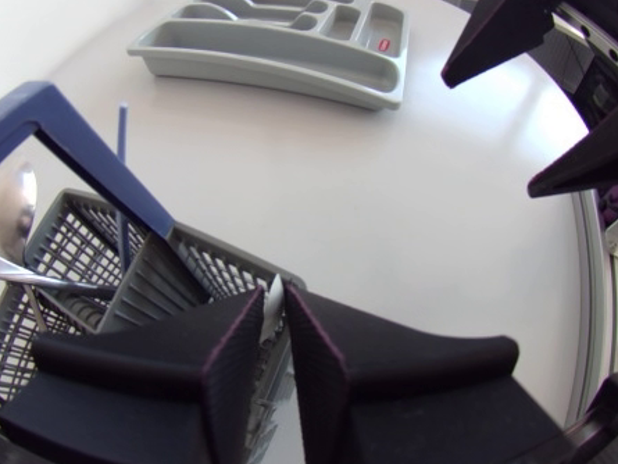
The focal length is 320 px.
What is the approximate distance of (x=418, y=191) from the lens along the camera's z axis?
0.287 metres

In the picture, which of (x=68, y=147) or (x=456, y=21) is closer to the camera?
(x=68, y=147)

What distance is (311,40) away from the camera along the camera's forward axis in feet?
1.128

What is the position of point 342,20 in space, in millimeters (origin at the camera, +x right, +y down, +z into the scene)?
(61, -328, 411)

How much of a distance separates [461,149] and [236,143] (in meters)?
0.247

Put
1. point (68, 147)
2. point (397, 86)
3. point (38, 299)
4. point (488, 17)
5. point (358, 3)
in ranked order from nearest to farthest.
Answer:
point (68, 147) → point (488, 17) → point (38, 299) → point (397, 86) → point (358, 3)

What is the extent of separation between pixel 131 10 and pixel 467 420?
87.2 cm

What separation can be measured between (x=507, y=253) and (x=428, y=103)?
0.204 metres

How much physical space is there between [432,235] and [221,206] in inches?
7.50

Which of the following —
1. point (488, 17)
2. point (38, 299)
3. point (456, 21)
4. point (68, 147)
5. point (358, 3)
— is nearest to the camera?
point (68, 147)

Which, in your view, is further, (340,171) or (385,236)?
(340,171)

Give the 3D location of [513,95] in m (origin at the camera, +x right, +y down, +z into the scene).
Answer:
(0.321, -0.199, 0.376)

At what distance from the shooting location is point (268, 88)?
1.155 feet

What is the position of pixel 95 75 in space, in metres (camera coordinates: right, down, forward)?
(-0.349, -0.257, 0.385)

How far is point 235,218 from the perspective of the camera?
26.9 cm

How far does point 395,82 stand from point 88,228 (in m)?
0.334

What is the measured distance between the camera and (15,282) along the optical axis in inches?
4.38

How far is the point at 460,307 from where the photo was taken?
236 mm

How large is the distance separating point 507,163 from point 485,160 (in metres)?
0.034

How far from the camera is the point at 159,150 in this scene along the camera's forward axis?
30.5 cm

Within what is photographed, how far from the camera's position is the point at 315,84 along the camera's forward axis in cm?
31.4

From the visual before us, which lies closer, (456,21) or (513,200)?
(513,200)

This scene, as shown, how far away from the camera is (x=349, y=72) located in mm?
367
